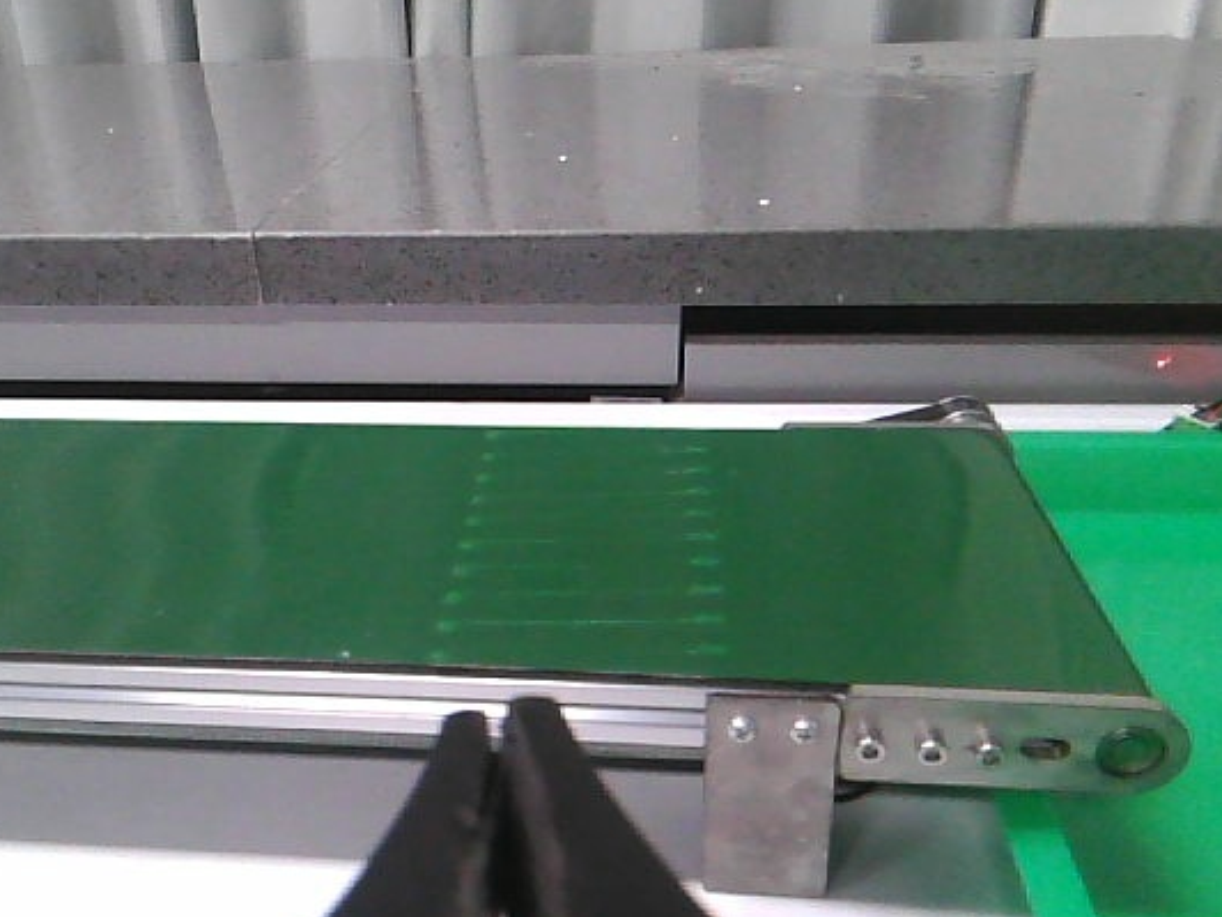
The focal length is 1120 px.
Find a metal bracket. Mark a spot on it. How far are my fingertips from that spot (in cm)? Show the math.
Where the fingertips would meet: pixel (513, 789), depth ≈ 11.7 cm
Metal bracket: pixel (770, 743), depth ≈ 28.4 cm
Forward = object depth − fingertip depth = 28.4 − 11.7 = 16.7 cm
Right of the fingertips ≈ 6.6 cm
Down from the fingertips ≈ 3.3 cm
Total distance = √(forward² + right² + down²) = √(16.7² + 6.6² + 3.3²) = 18.3 cm
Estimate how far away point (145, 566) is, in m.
0.348
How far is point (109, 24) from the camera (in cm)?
102.5
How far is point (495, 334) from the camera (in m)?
0.569
